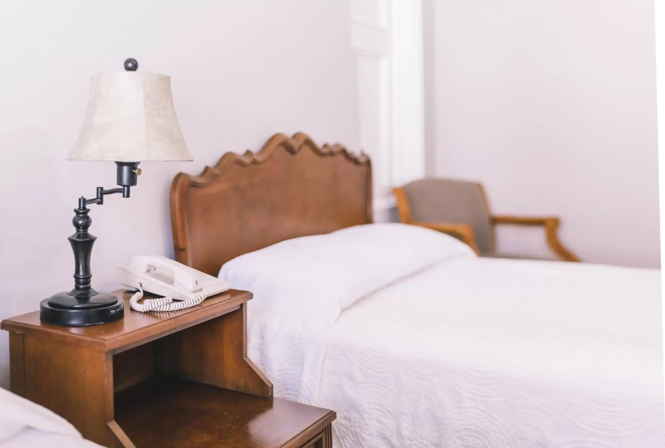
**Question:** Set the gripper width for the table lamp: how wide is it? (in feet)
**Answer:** around 0.9 feet

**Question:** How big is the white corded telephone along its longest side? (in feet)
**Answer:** around 0.9 feet

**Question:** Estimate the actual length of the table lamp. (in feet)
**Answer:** around 2.1 feet

